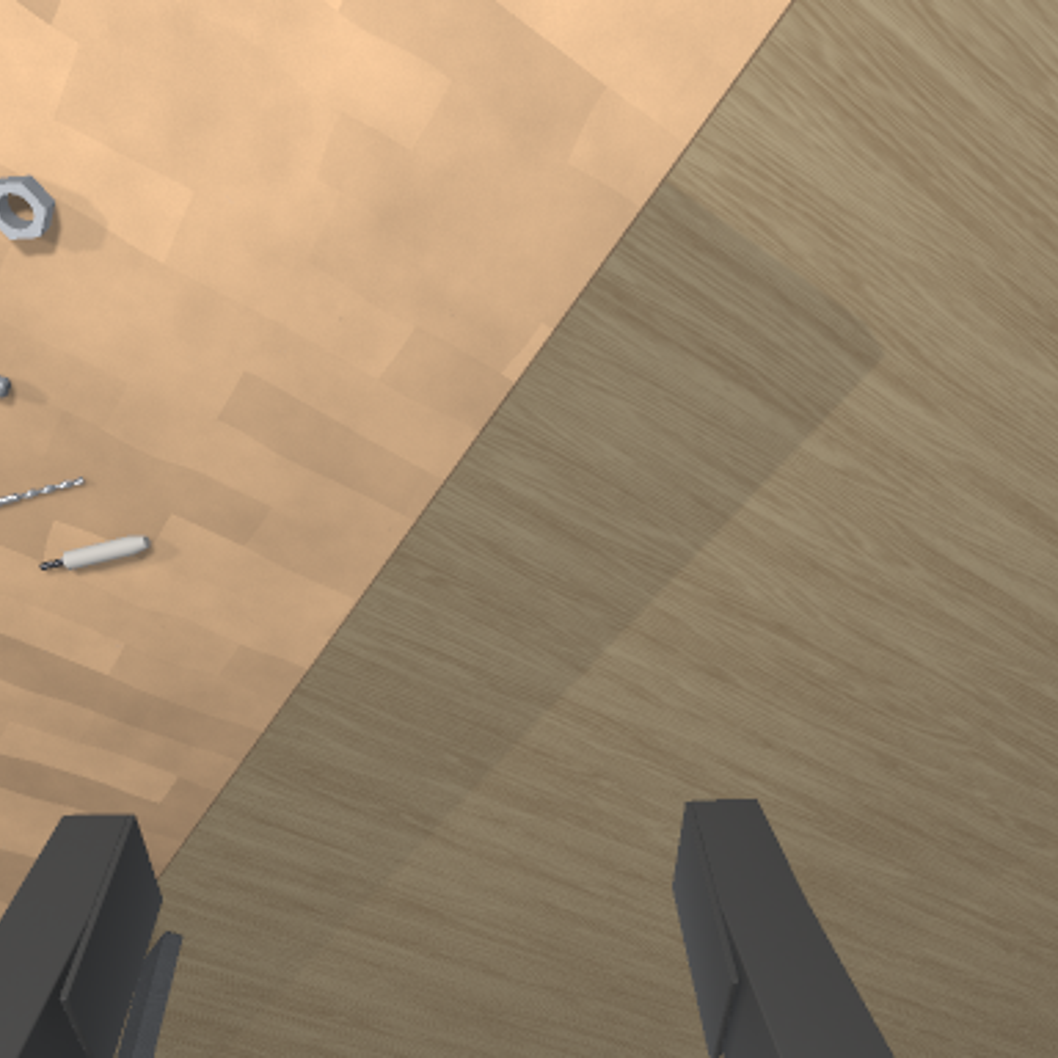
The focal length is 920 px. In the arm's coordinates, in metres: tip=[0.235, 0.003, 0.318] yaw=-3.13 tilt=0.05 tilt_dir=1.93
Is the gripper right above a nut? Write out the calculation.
Nut: at (4, 213)
Going straight down, the gripper lands at: (432, 253)
Gap right in the image ≈ -0.154 m
Gap up in the image ≈ 0.020 m
Image right, in the arm's axes = (cos(yaw), sin(yaw)) = (cos(-3.13), sin(-3.13)) = (-1.000, -0.012)
Image up, in the arm's axes = (-sin(yaw), cos(yaw)) = (0.012, -1.000)
Move = gap right × image right + gap up × image up = -0.154 × (-1.000, -0.012) + 0.020 × (0.012, -1.000) = (0.154, -0.018) m
New position = tip + move = (0.235, 0.003) + (0.154, -0.018) = (0.389, -0.015) m
Length of the move = √(0.154² + (-0.018)²) = 0.155 m
Lined up (within 0.02 m)? 0.155 ≥ 0.02, so no
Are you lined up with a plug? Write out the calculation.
Plug: at (100, 552)
Going straight down, the gripper lands at: (432, 253)
Gap right in the image ≈ -0.157 m
Gap up in the image ≈ -0.132 m
Image right, in the arm's axes = (cos(yaw), sin(yaw)) = (cos(-3.13), sin(-3.13)) = (-1.000, -0.012)
Image up, in the arm's axes = (-sin(yaw), cos(yaw)) = (0.012, -1.000)
Move = gap right × image right + gap up × image up = -0.157 × (-1.000, -0.012) + (-0.132) × (0.012, -1.000) = (0.155, 0.134) m
New position = tip + move = (0.235, 0.003) + (0.155, 0.134) = (0.390, 0.137) m
Length of the move = √(0.155² + 0.134²) = 0.205 m
Lined up (within 0.02 m)? 0.205 ≥ 0.02, so no
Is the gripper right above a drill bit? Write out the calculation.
Drill bit: at (17, 497)
Going straight down, the gripper lands at: (432, 253)
Gap right in the image ≈ -0.187 m
Gap up in the image ≈ -0.105 m
Image right, in the arm's axes = (cos(yaw), sin(yaw)) = (cos(-3.13), sin(-3.13)) = (-1.000, -0.012)
Image up, in the arm's axes = (-sin(yaw), cos(yaw)) = (0.012, -1.000)
Move = gap right × image right + gap up × image up = -0.187 × (-1.000, -0.012) + (-0.105) × (0.012, -1.000) = (0.186, 0.107) m
New position = tip + move = (0.235, 0.003) + (0.186, 0.107) = (0.421, 0.110) m
Length of the move = √(0.186² + 0.107²) = 0.215 m
Lined up (within 0.02 m)? 0.215 ≥ 0.02, so no
